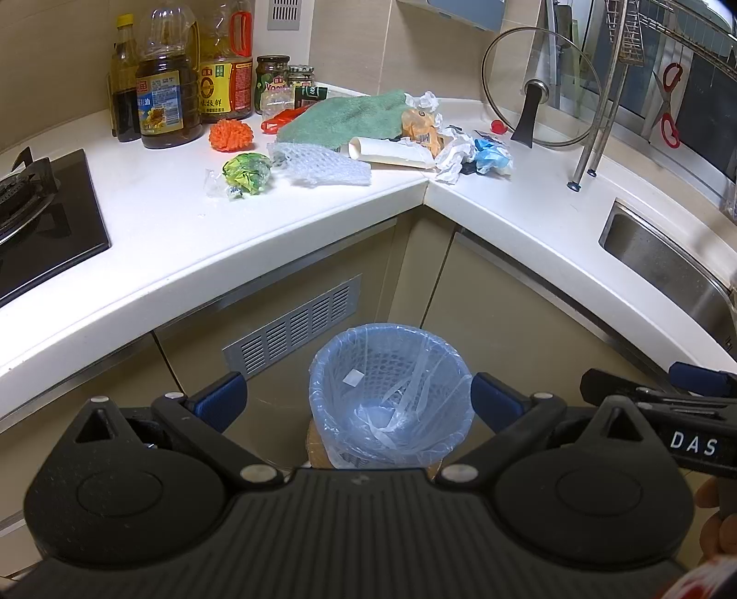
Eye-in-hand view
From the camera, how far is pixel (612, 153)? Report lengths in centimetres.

64.1

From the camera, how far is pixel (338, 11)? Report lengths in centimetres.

51.8

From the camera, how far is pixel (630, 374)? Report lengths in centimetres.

32.9

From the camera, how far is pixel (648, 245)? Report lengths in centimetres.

56.3

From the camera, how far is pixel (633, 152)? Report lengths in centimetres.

59.7

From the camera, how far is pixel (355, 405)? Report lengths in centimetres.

62.9

